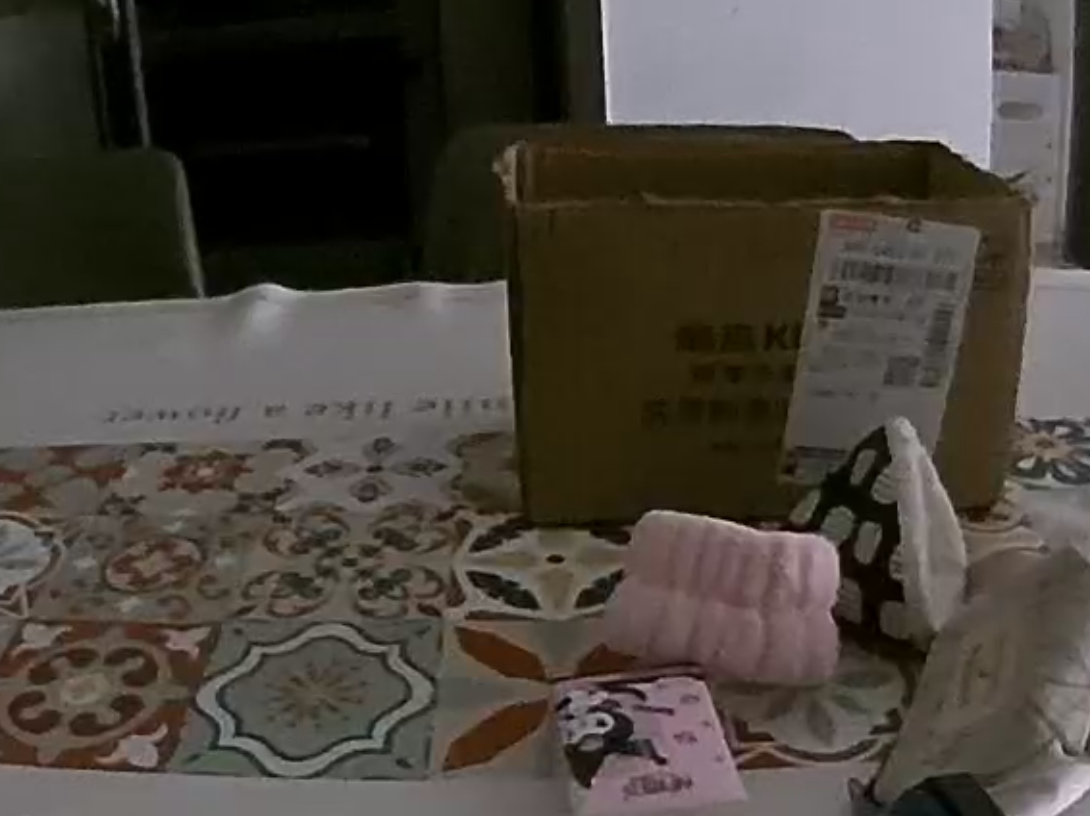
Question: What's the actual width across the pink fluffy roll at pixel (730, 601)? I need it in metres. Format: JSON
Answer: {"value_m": 0.05}

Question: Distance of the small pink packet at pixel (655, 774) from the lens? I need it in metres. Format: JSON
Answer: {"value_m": 0.34}

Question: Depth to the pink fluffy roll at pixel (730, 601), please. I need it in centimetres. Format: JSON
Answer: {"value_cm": 39}

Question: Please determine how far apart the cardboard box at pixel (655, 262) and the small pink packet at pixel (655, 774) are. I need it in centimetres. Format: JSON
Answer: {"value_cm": 23}

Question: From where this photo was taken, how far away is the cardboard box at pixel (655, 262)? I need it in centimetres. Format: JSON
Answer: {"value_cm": 48}

